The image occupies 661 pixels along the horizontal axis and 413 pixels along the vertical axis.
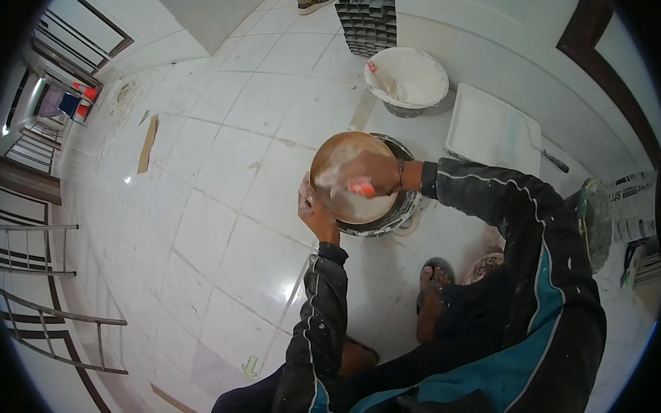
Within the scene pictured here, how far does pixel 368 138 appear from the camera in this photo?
517 millimetres

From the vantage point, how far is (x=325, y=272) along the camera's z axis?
409 mm

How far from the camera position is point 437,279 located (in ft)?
1.846

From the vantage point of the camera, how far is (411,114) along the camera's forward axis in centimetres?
63.6

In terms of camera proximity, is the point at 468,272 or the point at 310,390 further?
the point at 468,272

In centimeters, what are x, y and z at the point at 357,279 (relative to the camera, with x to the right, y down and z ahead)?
(8.2, 21.9, 65.2)

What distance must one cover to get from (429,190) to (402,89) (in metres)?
0.508

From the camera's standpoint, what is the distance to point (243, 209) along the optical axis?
2.492ft

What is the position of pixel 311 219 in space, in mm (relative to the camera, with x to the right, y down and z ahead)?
(-39, 26, 455)

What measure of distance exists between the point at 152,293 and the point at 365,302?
1000mm

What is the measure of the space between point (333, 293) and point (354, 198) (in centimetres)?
22.8

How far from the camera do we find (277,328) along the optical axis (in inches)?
26.09

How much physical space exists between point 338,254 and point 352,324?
1.096 feet

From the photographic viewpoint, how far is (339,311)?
392 millimetres

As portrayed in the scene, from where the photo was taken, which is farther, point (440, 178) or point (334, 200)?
point (334, 200)

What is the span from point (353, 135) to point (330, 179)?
0.499 feet

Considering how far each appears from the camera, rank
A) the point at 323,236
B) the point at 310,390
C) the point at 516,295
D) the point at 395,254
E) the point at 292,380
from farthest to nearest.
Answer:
1. the point at 395,254
2. the point at 323,236
3. the point at 292,380
4. the point at 310,390
5. the point at 516,295

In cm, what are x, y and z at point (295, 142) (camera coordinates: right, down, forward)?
(-12.3, -22.3, 75.7)

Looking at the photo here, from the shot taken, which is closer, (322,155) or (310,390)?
(310,390)

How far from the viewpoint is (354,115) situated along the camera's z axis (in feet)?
2.391

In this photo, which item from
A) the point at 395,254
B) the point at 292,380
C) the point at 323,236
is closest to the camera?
the point at 292,380

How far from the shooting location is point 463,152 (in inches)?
23.65

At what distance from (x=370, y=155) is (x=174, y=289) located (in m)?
0.948
